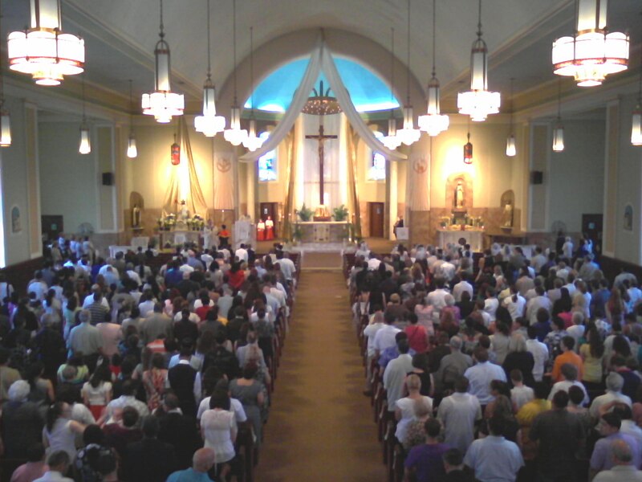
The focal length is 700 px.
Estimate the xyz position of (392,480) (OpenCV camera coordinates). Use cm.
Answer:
(75, 252, 739)

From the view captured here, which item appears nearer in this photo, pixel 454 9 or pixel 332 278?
pixel 454 9

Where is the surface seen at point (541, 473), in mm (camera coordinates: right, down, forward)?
(1841, 1942, 5879)

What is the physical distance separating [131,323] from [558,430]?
5.64m

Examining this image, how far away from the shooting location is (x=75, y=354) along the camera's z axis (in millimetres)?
7457

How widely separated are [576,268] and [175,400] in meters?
10.5

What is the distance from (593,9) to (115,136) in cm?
2022

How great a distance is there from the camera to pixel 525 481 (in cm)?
598

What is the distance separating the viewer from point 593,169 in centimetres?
2384

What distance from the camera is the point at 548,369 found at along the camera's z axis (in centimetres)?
860

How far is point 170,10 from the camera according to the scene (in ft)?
49.5

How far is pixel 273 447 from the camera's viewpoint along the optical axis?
28.1 ft

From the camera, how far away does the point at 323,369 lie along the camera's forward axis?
11.8 meters

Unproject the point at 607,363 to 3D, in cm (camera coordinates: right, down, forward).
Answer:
(322, 137, 788)

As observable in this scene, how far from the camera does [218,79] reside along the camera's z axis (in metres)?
23.7

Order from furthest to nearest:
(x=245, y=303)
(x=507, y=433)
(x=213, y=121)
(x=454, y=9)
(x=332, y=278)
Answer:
(x=332, y=278), (x=454, y=9), (x=213, y=121), (x=245, y=303), (x=507, y=433)

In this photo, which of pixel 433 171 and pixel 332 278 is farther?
pixel 433 171

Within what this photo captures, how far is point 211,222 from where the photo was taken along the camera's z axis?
78.6ft

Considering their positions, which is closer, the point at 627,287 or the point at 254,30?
the point at 627,287

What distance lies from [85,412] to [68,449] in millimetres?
329

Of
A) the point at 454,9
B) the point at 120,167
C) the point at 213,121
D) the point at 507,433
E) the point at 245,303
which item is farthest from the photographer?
the point at 120,167

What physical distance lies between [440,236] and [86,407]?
19.2 meters

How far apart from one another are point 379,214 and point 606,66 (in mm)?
24487
